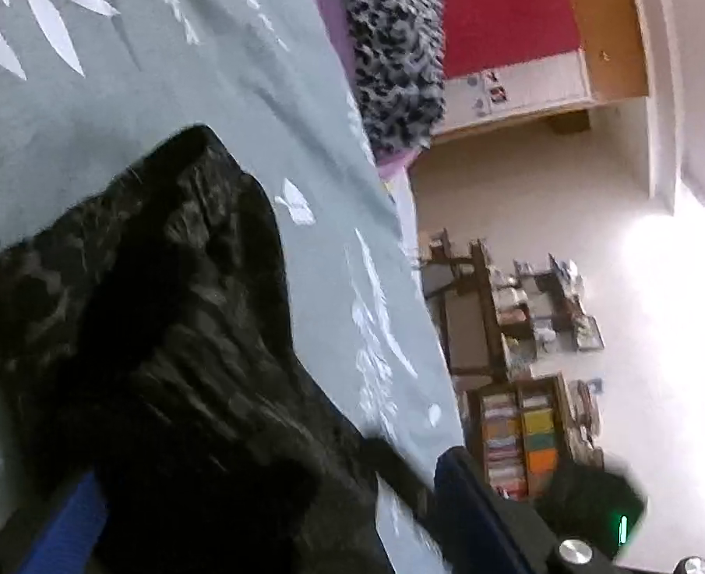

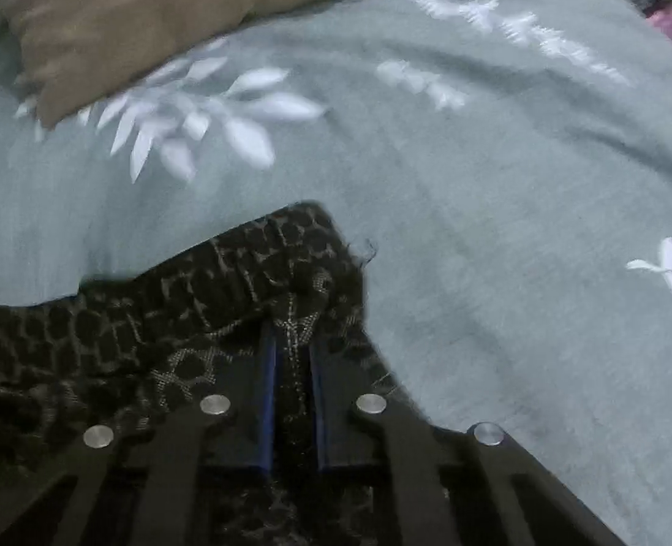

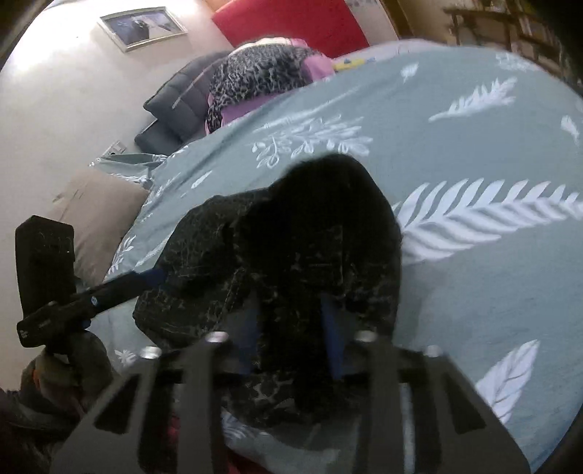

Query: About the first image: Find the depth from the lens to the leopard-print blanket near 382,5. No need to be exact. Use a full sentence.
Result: The distance between the lens and the leopard-print blanket near 382,5 is 3 ft.
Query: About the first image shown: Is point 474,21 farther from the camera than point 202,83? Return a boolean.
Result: True
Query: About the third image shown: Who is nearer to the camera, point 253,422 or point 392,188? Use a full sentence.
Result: The nearer to the camera, of point 253,422 and point 392,188, is point 253,422.
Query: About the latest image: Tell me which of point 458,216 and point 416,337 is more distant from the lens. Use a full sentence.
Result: For point 458,216 versus point 416,337, the deeper object is point 458,216.
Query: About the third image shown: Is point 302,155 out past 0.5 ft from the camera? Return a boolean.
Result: True
